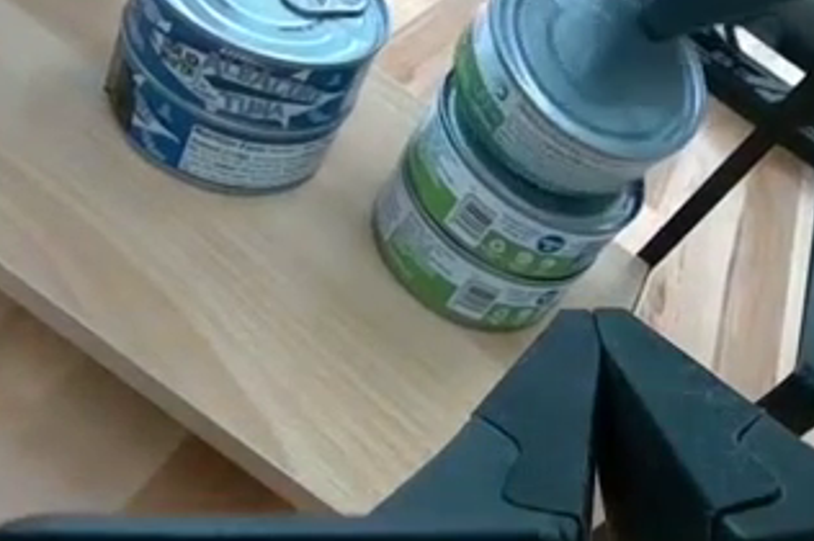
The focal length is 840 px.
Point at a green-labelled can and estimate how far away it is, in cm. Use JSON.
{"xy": [537, 233], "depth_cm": 28.1}
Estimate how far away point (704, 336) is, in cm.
45.7
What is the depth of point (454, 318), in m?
0.310
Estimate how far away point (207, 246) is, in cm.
27.9
